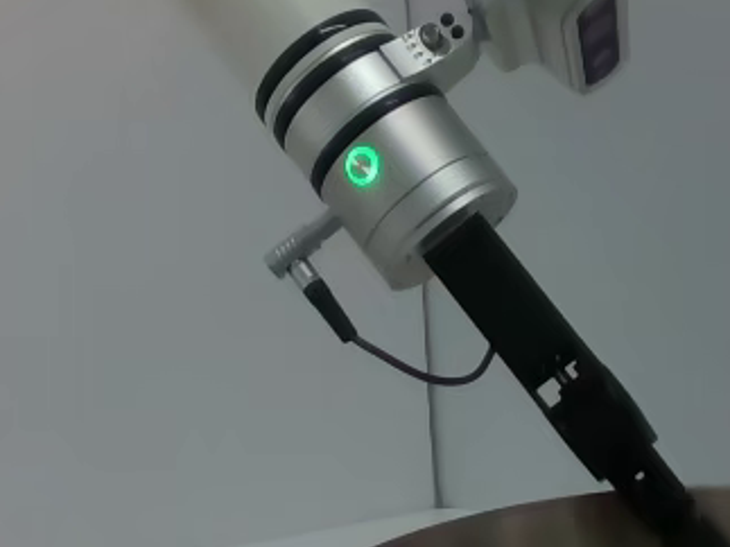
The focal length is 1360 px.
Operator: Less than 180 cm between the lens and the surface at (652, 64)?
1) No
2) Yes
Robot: 2
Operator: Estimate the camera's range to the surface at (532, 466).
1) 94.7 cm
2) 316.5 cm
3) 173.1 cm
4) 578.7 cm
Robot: 1
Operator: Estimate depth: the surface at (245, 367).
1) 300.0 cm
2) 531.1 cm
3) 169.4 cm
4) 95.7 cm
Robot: 4
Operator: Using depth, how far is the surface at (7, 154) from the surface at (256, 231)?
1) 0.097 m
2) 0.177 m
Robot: 2
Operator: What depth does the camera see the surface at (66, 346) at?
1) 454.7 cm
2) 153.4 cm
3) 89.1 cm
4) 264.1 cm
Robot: 3
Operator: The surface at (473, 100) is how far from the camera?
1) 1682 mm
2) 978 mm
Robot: 2
